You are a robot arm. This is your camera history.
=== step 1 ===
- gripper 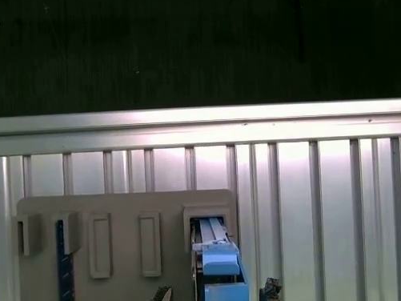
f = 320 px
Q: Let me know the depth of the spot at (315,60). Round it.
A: 111 cm
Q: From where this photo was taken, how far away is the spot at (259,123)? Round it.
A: 31 cm
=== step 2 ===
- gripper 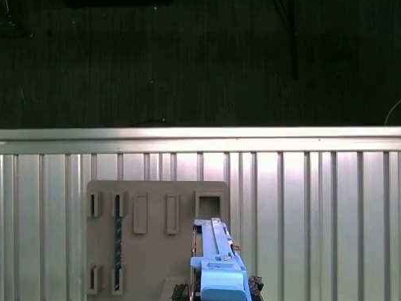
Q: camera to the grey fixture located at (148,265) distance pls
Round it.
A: 45 cm
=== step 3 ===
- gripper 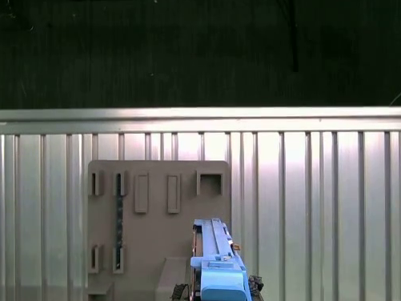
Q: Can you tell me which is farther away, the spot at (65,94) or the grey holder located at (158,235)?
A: the spot at (65,94)
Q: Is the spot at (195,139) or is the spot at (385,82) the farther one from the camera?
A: the spot at (385,82)
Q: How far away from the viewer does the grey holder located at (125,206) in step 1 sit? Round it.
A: 29 cm
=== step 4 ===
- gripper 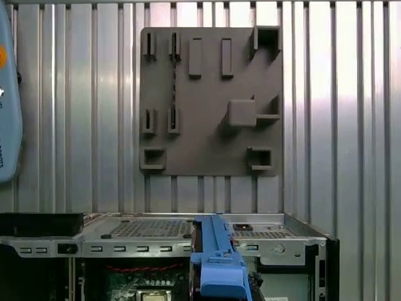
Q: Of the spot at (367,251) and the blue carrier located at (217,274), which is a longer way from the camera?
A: the spot at (367,251)
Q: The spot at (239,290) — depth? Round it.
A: 12 cm
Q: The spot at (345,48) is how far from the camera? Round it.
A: 48 cm
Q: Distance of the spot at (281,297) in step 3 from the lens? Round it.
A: 46 cm
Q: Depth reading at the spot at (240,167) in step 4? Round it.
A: 47 cm
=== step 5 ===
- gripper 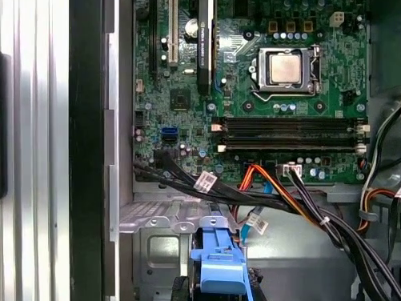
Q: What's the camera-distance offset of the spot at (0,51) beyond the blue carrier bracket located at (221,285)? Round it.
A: 23 cm
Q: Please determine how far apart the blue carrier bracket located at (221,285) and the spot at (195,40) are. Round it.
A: 27 cm
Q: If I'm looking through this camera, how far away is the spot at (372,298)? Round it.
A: 23 cm
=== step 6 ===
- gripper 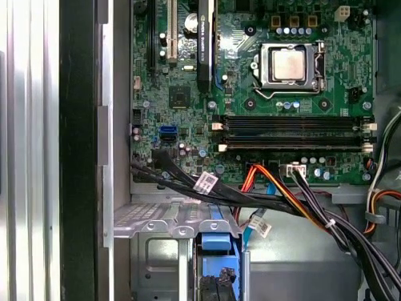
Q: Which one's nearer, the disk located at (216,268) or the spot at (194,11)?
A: the disk located at (216,268)
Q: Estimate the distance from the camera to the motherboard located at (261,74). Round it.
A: 32 cm
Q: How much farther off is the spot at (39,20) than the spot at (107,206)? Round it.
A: 17 cm
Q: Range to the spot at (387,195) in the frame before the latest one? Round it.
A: 30 cm
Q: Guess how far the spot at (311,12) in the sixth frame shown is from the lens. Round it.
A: 33 cm
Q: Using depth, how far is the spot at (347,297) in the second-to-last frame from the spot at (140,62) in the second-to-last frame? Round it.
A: 34 cm
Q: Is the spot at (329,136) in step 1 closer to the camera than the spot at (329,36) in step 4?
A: yep
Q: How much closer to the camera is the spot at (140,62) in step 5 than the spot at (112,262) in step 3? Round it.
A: 10 cm
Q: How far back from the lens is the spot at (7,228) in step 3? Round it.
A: 46 cm
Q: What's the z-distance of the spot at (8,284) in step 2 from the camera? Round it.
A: 46 cm
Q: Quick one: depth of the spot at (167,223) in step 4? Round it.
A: 38 cm
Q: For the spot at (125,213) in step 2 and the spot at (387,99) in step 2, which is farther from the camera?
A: the spot at (387,99) in step 2
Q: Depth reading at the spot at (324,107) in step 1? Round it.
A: 31 cm
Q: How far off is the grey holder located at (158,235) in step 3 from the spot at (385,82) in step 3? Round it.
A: 123 cm
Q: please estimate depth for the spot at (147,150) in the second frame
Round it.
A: 47 cm
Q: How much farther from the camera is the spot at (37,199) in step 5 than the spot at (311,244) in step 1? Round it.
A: 5 cm
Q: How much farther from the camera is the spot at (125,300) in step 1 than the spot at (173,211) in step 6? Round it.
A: 5 cm
